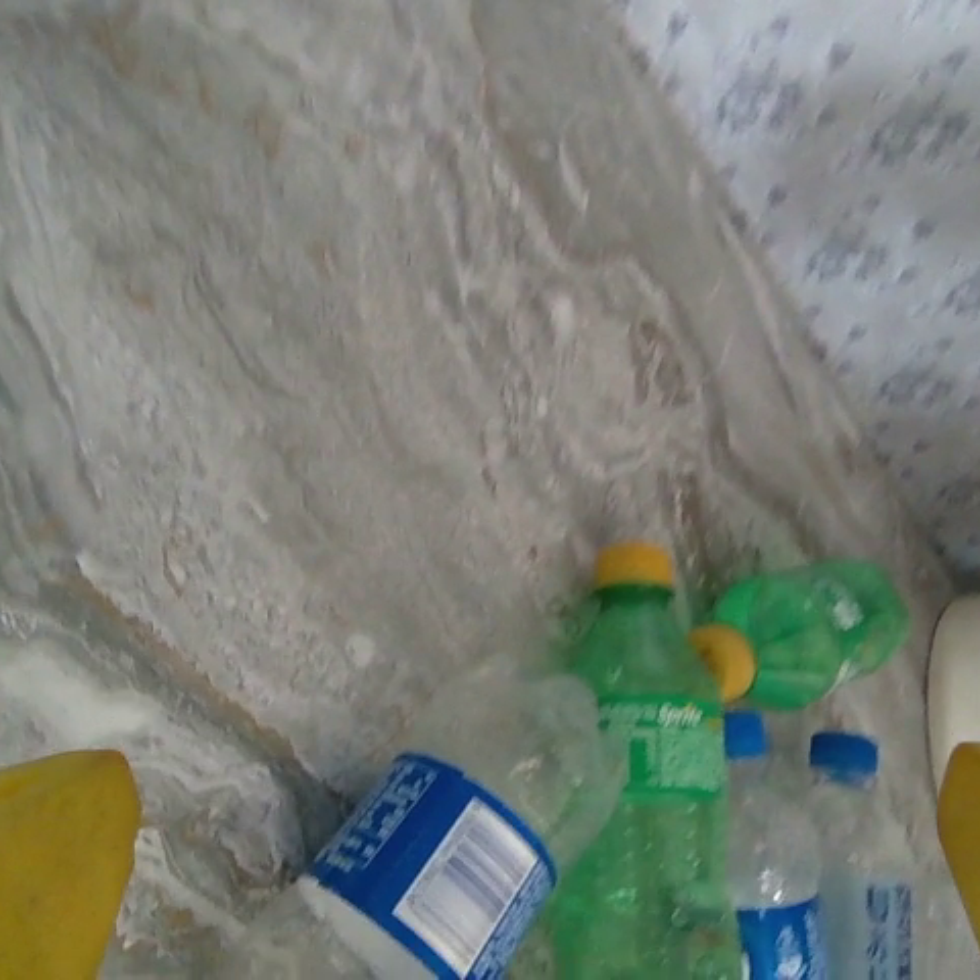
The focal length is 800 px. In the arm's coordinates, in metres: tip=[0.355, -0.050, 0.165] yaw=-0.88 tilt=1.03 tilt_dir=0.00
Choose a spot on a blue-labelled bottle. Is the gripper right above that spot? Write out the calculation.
Blue-labelled bottle: at (442, 858)
Spot straight below the gripper: (93, 752)
Error right in the image ≈ 0.066 m
Error up in the image ≈ -0.025 m
Image right, in the arm's axes = (cos(yaw), sin(yaw)) = (cos(-0.88), sin(-0.88)) = (0.637, -0.771)
Image up, in the arm's axes = (-sin(yaw), cos(yaw)) = (0.771, 0.637)
Move = error right × image right + error up × image up = 0.066 × (0.637, -0.771) + (-0.025) × (0.771, 0.637) = (0.023, -0.067) m
Target = tip + move = (0.355, -0.050) + (0.023, -0.067) = (0.378, -0.117) m
Length of the move = √(0.023² + (-0.067)²) = 0.071 m
Lined up (within 0.02 m)? 0.071 ≥ 0.02, so no
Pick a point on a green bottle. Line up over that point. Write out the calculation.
Green bottle: at (646, 756)
Spot straight below the gripper: (93, 752)
Error right in the image ≈ 0.152 m
Error up in the image ≈ -0.005 m
Image right, in the arm's axes = (cos(yaw), sin(yaw)) = (cos(-0.88), sin(-0.88)) = (0.637, -0.771)
Image up, in the arm's axes = (-sin(yaw), cos(yaw)) = (0.771, 0.637)
Move = error right × image right + error up × image up = 0.152 × (0.637, -0.771) + (-0.005) × (0.771, 0.637) = (0.093, -0.120) m
Target = tip + move = (0.355, -0.050) + (0.093, -0.120) = (0.448, -0.170) m
Length of the move = √(0.093² + (-0.120)²) = 0.152 m
Lined up before moving (within 0.02 m)? 0.152 ≥ 0.02, so no
